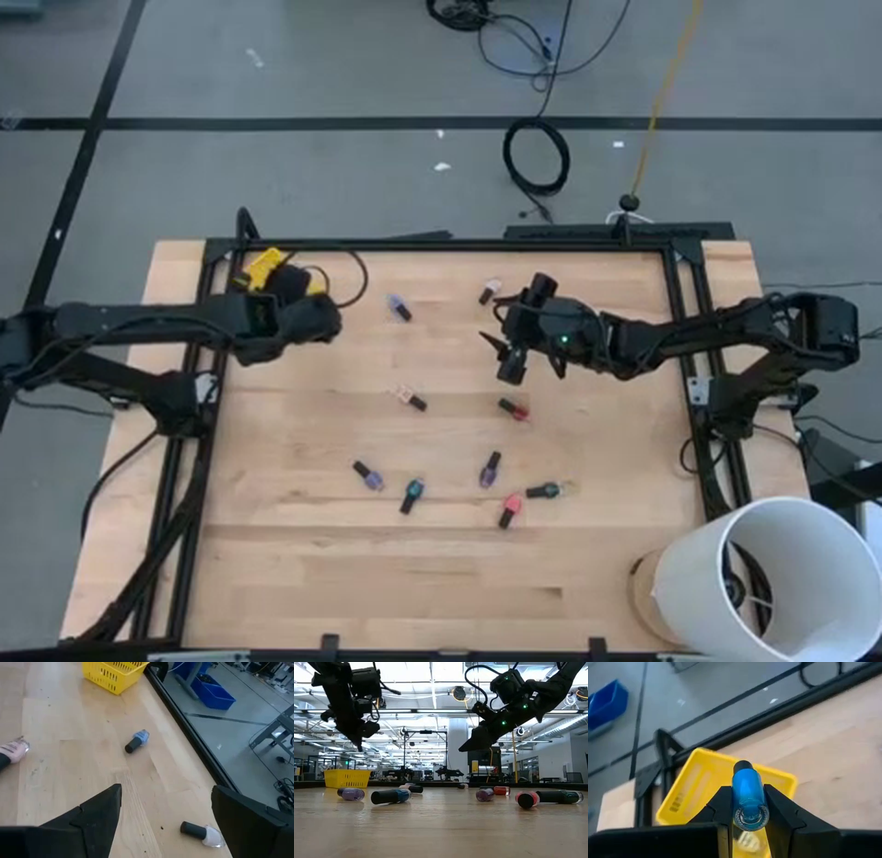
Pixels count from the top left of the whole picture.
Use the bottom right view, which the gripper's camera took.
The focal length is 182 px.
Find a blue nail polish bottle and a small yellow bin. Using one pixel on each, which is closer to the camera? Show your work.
Blue nail polish bottle: at (748, 796), depth ≈ 8.6 cm
Small yellow bin: at (698, 786), depth ≈ 28.1 cm
Comparison: 8.6 < 28.1
Answer: blue nail polish bottle
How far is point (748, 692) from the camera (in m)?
1.646
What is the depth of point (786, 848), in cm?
6.5
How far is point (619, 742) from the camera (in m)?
2.082
